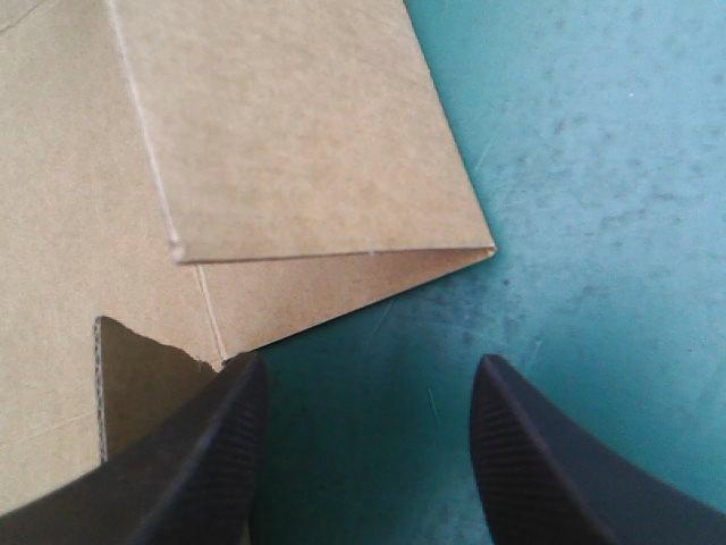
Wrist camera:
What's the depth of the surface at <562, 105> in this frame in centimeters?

16.4 cm.

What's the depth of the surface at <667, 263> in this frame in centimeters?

14.9 cm.

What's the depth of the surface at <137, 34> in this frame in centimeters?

8.5 cm.

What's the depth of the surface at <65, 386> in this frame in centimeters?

22.5 cm.

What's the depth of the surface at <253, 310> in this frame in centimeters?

19.5 cm.

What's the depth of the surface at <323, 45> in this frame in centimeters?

12.8 cm.

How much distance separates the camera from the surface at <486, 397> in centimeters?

10.8 cm.

